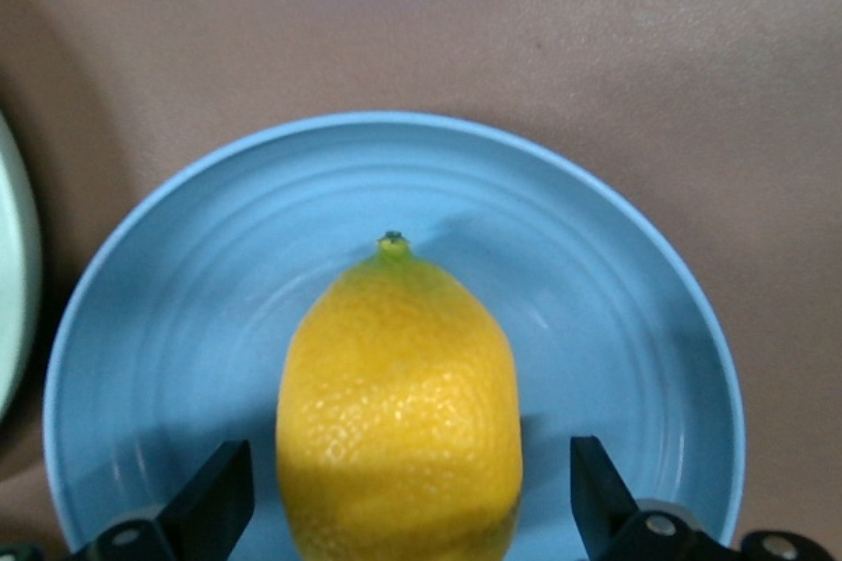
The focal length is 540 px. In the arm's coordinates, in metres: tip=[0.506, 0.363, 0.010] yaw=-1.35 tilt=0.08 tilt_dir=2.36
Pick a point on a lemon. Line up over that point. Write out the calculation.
Lemon: at (402, 420)
Where the gripper would land: (412, 445)
Offset right in the picture ≈ 0.004 m
Offset up in the picture ≈ 0.033 m
Picture right, in the arm's axes = (cos(yaw), sin(yaw)) = (cos(-1.35), sin(-1.35)) = (0.219, -0.976)
Picture up, in the arm's axes = (-sin(yaw), cos(yaw)) = (0.976, 0.219)
Move = offset right × picture right + offset up × picture up = 0.004 × (0.219, -0.976) + 0.033 × (0.976, 0.219) = (0.033, 0.003) m
New position = tip + move = (0.506, 0.363) + (0.033, 0.003) = (0.539, 0.366) m
Distance to move = √(0.033² + 0.003²) = 0.033 m
Lined up to begin with (within 0.02 m)? 0.033 ≥ 0.02, so no
